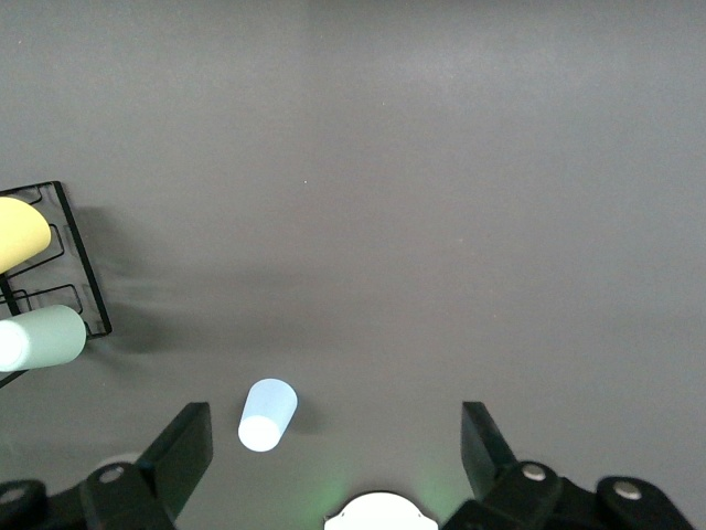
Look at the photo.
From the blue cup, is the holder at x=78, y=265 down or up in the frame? up
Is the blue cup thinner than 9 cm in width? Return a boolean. true
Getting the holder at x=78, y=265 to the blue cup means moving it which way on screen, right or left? right
